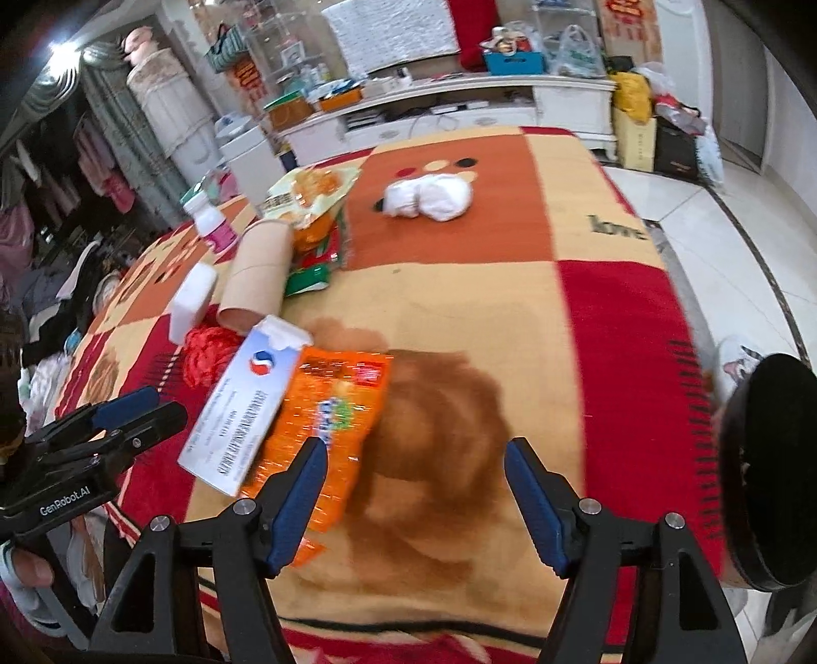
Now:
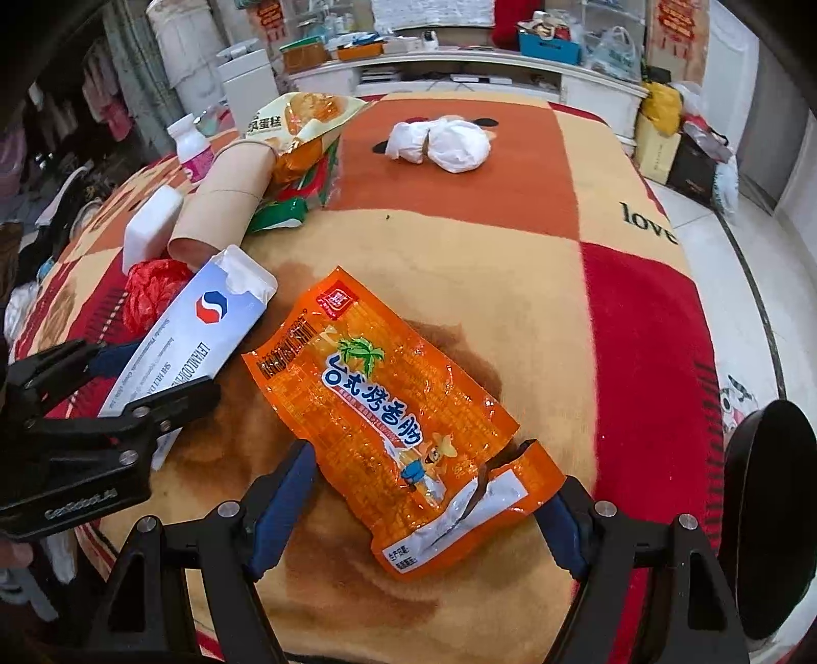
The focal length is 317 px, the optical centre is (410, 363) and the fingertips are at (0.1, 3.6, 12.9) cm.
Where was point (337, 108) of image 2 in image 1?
[337, 180]
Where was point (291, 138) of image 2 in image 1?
[304, 212]
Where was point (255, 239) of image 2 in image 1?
[291, 301]
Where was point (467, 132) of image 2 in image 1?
[449, 183]
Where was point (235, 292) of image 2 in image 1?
[277, 349]
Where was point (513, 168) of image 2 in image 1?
[493, 205]
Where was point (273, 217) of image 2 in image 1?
[302, 282]
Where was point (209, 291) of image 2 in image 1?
[258, 351]
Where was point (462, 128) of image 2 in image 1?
[444, 181]
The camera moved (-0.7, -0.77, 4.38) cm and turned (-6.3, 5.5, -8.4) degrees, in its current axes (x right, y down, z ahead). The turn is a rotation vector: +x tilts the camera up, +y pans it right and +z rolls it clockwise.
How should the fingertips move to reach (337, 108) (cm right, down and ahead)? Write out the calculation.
Match in image 1: (337, 180)
Lens distortion: too large to triangulate
Depth by eye ~ 17.5 cm
Right of the camera ~ -5.5 cm
Down from the camera ~ -19.1 cm
Offset = (right, down, depth) - fingertips = (-5.5, -19.1, 17.5) - (0.1, 3.6, 12.9) = (-5.6, -22.7, 4.6) cm
Between the fingers? no
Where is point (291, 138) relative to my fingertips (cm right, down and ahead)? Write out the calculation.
Match in image 1: (304, 212)
Lens distortion: too large to triangulate
Depth by eye ~ 18.9 cm
Right of the camera ~ -9.4 cm
Down from the camera ~ -17.7 cm
Offset = (right, down, depth) - fingertips = (-9.4, -17.7, 18.9) - (0.1, 3.6, 12.9) = (-9.5, -21.3, 6.0) cm
Between the fingers? no
